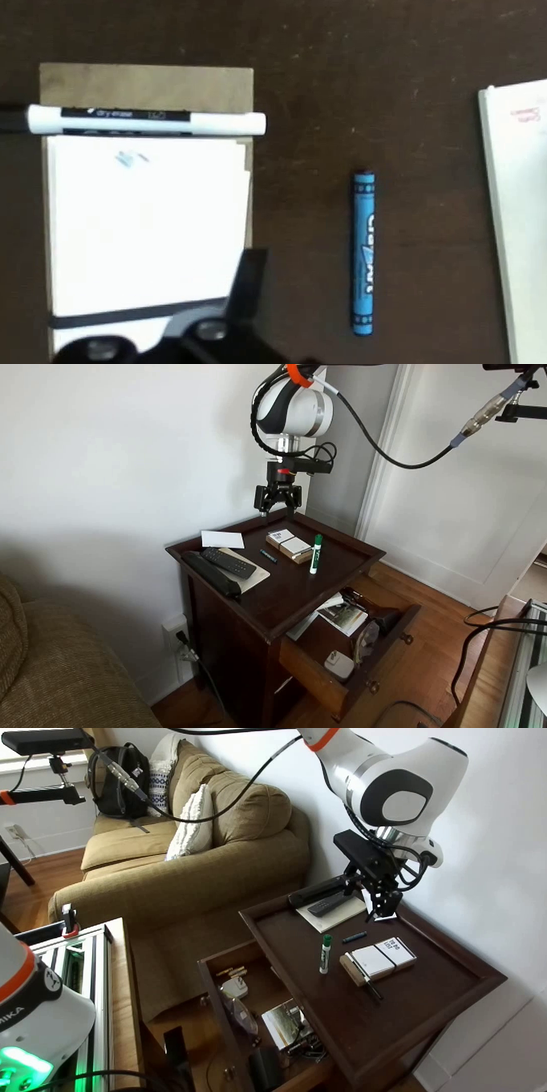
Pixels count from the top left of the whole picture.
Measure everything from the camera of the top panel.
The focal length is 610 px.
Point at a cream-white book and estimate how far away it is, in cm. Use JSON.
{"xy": [529, 230], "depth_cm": 28.2}
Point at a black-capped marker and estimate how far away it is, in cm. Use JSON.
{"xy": [146, 122], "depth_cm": 23.6}
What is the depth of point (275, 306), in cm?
27.5
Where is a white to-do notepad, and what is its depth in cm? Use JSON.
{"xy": [146, 221], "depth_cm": 23.8}
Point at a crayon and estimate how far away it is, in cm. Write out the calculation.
Location: (364, 255)
Edges: (362, 336), (363, 171)
Span in pixels = sqrt((363 - 362)^2 + (336 - 171)^2) = 165 px
Physical span ≈ 7.5 cm
Depth = focal length * physical span / span in pixels = 610 * 7.5 / 165 = 27.7 cm
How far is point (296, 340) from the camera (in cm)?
27.9
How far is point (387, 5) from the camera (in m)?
0.264
